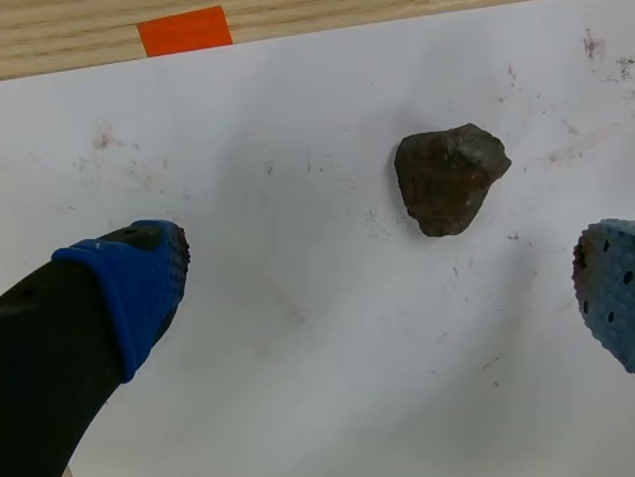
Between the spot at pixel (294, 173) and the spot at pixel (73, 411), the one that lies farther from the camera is the spot at pixel (294, 173).
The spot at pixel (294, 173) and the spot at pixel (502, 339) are 7.9 centimeters apart.
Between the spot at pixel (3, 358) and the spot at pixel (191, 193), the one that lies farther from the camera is the spot at pixel (191, 193).
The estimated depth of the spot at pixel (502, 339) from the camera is 14.7 centimeters.
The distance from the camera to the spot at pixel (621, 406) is 15.7 centimeters.
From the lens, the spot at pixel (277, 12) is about 11.5 centimeters away.
